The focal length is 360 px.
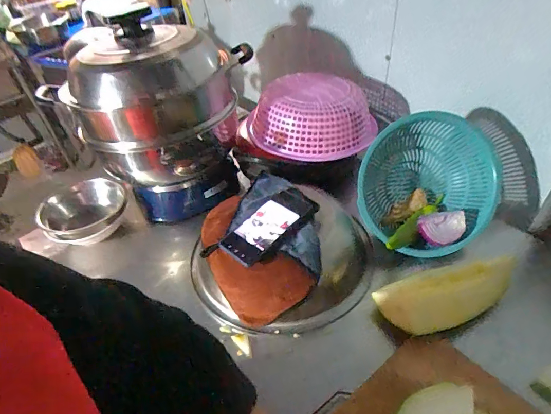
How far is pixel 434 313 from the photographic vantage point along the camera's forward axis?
55.4 centimetres

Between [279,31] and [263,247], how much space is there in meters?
0.778

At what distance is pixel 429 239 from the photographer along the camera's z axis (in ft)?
2.204

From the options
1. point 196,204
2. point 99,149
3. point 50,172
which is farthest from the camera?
point 50,172

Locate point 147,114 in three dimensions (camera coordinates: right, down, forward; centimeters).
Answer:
(-26.9, -19.3, 75.1)

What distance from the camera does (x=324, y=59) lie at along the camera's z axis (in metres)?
1.226

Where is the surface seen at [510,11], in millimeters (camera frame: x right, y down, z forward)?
(508, -420, 814)

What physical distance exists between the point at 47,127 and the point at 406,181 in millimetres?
2520

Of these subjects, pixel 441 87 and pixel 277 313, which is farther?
pixel 441 87

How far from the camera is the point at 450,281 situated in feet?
1.898

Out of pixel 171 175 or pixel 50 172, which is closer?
pixel 171 175

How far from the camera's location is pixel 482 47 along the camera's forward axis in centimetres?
88.5

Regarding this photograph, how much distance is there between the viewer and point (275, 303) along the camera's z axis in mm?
600

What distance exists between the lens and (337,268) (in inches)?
25.86

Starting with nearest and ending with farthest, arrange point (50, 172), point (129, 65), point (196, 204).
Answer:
point (129, 65) < point (196, 204) < point (50, 172)

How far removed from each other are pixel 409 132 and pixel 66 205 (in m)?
0.811

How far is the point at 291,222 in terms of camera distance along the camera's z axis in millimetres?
632

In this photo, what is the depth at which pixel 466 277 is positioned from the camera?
58.4 centimetres

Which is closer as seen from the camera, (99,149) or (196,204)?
(99,149)

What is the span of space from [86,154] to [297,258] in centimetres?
245.0

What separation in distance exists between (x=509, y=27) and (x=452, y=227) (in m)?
0.501

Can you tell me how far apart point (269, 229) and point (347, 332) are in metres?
0.219

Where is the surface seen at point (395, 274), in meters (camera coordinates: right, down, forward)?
(0.230, 0.130, 0.687)
